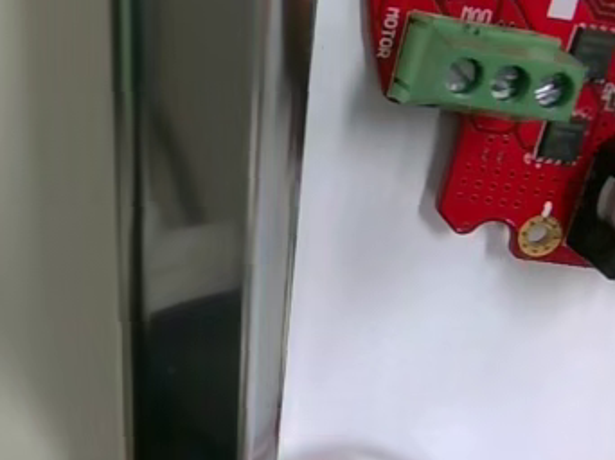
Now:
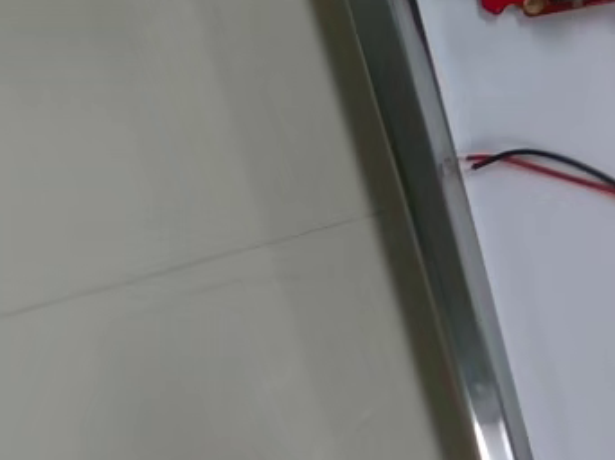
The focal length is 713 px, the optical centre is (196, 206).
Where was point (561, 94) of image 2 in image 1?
out of view
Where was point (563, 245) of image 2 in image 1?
out of view
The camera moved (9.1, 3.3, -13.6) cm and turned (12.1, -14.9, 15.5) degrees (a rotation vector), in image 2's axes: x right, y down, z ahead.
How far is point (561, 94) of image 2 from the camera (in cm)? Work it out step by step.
In image 1: out of view, so can't triangulate
Depth ~ 22.5 cm
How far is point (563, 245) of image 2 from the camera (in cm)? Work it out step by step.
In image 1: out of view, so can't triangulate
Depth ~ 23.3 cm
